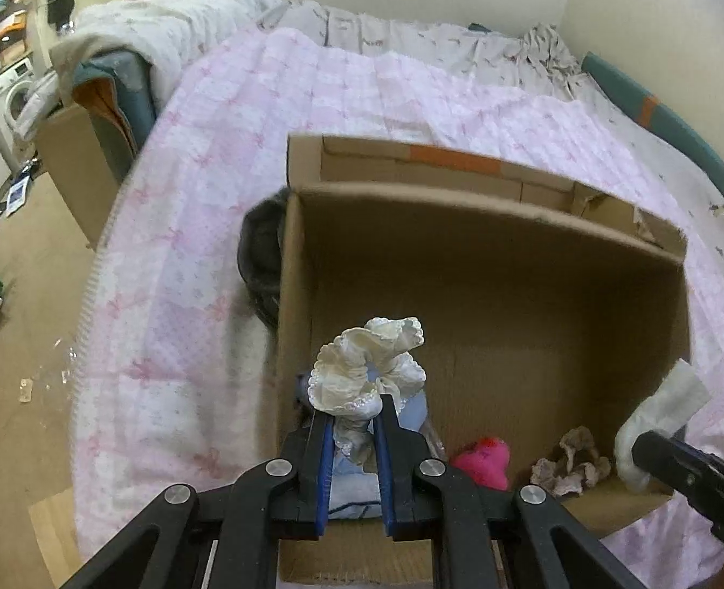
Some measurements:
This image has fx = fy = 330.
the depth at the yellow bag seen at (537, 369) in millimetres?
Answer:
can't see any yellow bag
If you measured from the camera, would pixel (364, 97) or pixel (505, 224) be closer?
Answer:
pixel (505, 224)
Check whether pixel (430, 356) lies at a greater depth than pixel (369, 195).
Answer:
yes
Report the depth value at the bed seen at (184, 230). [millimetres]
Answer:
288 mm
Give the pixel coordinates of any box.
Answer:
(491, 295)
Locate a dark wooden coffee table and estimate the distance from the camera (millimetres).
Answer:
no dark wooden coffee table in this image
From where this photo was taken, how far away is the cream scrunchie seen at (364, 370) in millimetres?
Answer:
109 mm
